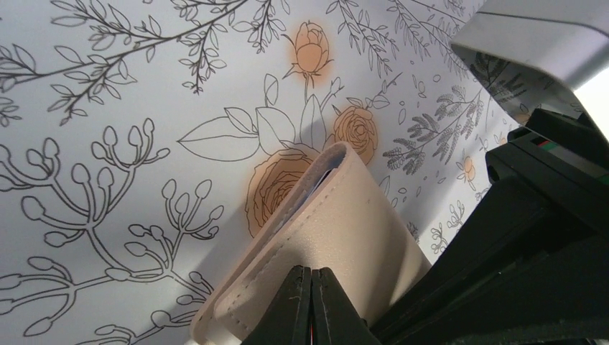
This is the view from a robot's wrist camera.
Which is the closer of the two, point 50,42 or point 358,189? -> point 50,42
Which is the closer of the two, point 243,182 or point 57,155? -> point 57,155
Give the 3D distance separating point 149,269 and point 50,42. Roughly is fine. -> about 2 inches
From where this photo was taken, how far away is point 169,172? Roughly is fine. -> about 3 inches
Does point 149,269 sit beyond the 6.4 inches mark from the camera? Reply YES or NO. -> NO
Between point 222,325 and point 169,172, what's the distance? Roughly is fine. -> about 2 inches
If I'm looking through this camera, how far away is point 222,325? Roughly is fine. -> about 4 inches
